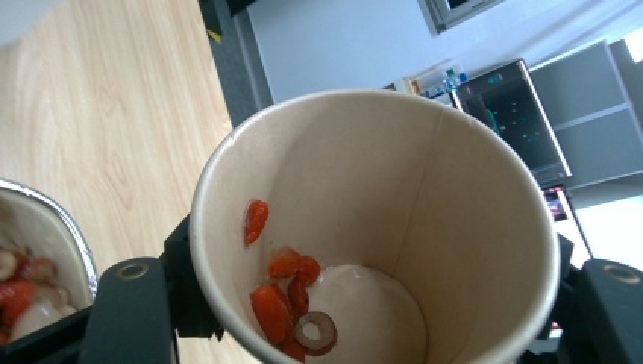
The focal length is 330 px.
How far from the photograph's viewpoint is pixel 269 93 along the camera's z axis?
1702 millimetres

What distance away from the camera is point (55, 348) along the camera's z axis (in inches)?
2.41

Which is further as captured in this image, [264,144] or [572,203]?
[572,203]

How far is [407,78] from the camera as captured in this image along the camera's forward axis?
4.547 ft

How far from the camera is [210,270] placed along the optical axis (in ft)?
0.208

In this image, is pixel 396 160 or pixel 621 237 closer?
pixel 396 160

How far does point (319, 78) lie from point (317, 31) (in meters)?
0.223

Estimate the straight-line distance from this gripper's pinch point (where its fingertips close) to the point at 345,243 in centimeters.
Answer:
3.5

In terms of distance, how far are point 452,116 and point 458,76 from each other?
1.543 metres

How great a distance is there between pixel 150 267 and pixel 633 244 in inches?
98.48

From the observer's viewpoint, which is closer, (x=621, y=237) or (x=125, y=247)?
(x=125, y=247)

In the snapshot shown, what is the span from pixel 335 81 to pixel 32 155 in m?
1.378

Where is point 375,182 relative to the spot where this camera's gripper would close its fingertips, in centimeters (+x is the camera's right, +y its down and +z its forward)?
(1.1, -0.6, 0.7)

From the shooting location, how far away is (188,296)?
74 millimetres

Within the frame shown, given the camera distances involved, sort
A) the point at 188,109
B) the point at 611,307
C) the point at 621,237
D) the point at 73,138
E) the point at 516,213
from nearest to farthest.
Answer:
the point at 611,307 → the point at 516,213 → the point at 73,138 → the point at 188,109 → the point at 621,237

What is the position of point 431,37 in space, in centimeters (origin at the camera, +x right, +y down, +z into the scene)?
(45.1, -58.9, 133.4)

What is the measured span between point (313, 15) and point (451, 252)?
1.687m

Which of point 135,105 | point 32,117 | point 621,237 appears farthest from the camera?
point 621,237

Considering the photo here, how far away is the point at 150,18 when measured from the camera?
42.9 cm

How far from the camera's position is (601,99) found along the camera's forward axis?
172.3 centimetres

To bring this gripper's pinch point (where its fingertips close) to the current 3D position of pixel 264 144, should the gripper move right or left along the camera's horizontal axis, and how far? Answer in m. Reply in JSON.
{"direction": "left", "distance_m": 0.024}

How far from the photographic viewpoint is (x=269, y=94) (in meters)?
1.702

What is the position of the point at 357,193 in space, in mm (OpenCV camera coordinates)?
(14, 4, 124)

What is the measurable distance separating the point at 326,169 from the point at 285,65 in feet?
5.441

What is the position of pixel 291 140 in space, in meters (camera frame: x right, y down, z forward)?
(-0.008, -0.012, 0.098)

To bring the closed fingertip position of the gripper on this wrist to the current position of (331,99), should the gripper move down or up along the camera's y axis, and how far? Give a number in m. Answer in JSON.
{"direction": "up", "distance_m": 0.031}

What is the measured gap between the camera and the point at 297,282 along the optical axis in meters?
0.121
